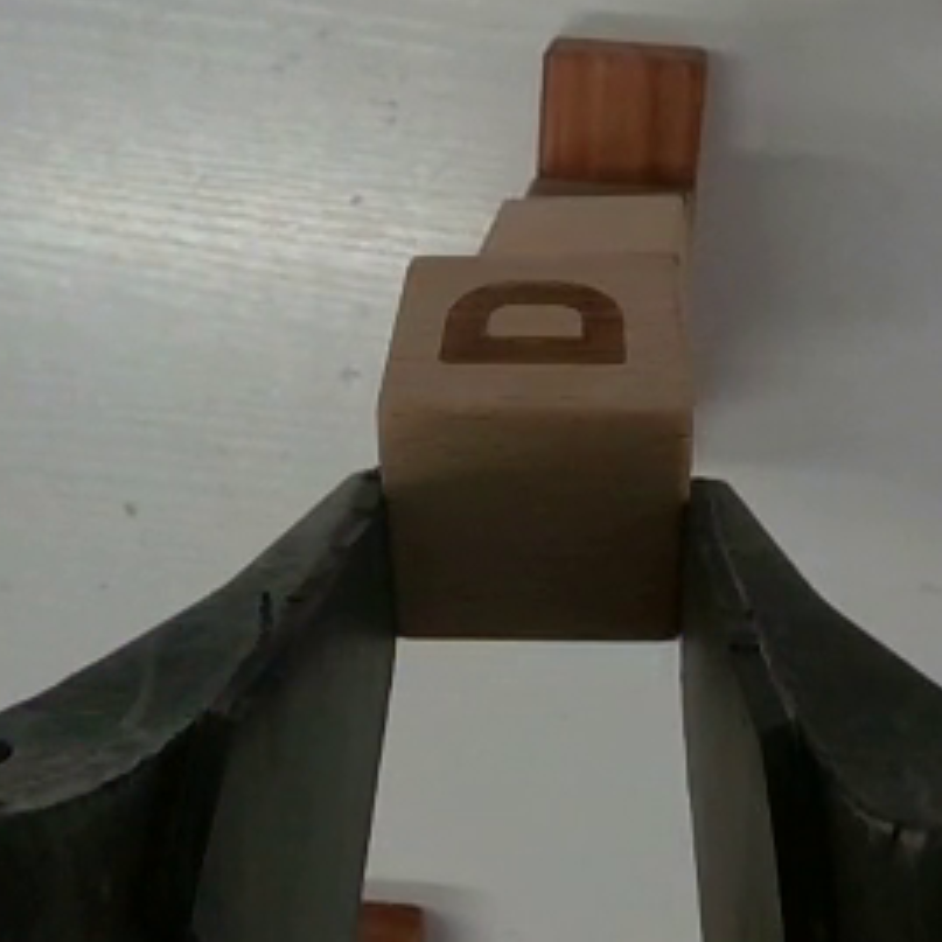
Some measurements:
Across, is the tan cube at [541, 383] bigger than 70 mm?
no
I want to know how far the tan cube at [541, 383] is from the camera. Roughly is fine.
about 14 cm
